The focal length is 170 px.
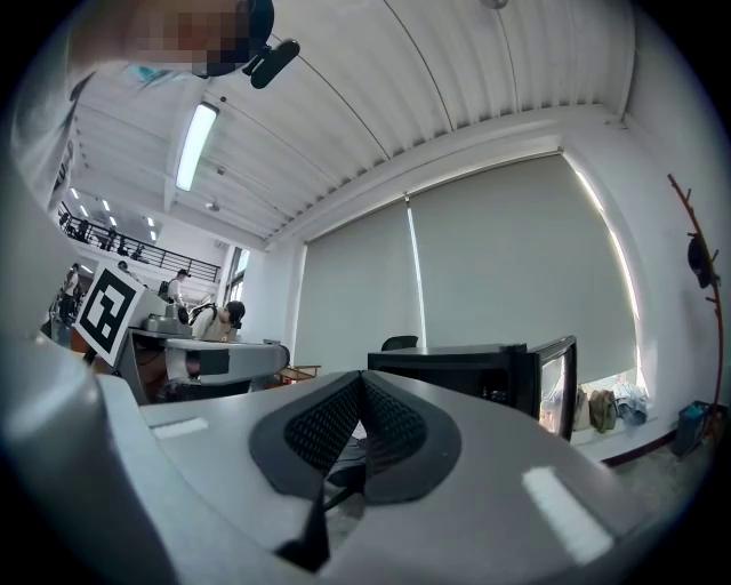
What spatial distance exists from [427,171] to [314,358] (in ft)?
7.812

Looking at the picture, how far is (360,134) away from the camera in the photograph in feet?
4.263

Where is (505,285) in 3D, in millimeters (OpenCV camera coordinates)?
(1024, -23, 1049)

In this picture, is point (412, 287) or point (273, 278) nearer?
point (412, 287)

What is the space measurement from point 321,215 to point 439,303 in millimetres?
1809

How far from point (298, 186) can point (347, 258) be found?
1.101 meters

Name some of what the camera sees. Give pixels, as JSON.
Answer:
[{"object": "fridge", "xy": [468, 371]}]

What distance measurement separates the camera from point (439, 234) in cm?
142.8

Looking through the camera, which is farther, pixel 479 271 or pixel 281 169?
pixel 281 169

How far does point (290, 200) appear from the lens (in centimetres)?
209.5

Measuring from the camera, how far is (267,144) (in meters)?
1.284

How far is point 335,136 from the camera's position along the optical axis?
4.289 feet

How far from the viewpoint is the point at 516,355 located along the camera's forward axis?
24.5cm

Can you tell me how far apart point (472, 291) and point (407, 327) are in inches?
23.96

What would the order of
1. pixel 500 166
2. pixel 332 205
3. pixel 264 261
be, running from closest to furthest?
pixel 500 166
pixel 332 205
pixel 264 261

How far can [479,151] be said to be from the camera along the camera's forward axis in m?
1.126

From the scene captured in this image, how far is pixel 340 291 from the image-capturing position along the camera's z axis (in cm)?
195.1

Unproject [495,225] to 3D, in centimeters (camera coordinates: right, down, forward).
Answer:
(104.9, -50.1, 114.6)
